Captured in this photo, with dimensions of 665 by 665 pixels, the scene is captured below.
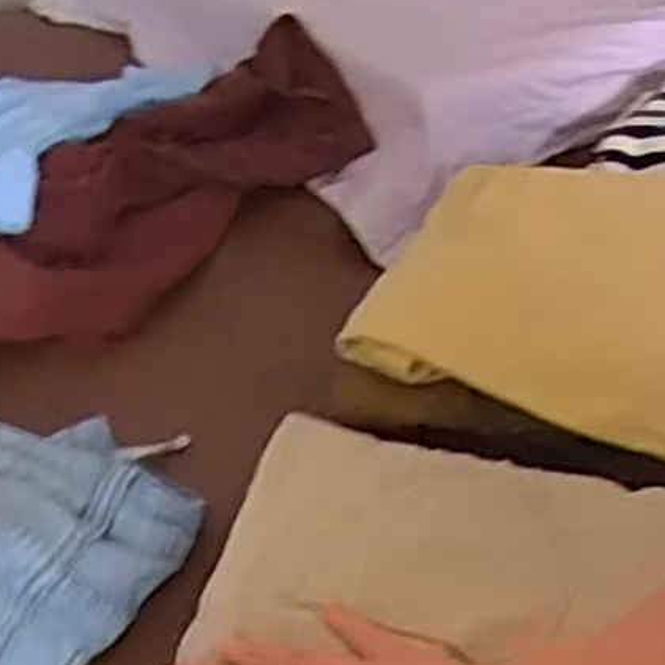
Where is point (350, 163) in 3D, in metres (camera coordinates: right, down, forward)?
(0.015, -0.138, 0.921)

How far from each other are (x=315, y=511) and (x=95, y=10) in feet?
2.69

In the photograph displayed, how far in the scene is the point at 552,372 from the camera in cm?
65.4

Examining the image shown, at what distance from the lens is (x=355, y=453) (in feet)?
2.07

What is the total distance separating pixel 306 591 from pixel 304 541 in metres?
0.04

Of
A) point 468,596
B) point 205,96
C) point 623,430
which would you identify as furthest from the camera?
point 205,96

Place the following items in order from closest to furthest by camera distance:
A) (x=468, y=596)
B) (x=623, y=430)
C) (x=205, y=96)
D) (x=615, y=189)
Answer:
(x=468, y=596), (x=623, y=430), (x=615, y=189), (x=205, y=96)

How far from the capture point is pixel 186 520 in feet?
2.01

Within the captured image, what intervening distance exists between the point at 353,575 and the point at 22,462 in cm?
20.1

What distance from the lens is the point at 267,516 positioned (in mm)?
572

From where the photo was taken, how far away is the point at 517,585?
0.55 meters

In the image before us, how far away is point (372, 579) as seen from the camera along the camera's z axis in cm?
55.1

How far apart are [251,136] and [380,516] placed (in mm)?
428

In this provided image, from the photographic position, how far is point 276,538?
563mm

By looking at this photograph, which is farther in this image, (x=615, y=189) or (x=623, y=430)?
(x=615, y=189)

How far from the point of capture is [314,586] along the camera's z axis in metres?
0.54

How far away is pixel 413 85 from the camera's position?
90.9cm

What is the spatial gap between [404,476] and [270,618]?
0.430 feet

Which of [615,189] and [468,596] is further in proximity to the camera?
[615,189]

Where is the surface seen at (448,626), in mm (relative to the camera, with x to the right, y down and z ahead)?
(54, 137, 529)

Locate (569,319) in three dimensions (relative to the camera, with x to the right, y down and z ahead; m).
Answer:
(0.142, -0.008, 0.679)

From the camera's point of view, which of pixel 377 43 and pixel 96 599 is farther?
pixel 377 43

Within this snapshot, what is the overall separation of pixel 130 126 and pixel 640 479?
0.52 meters
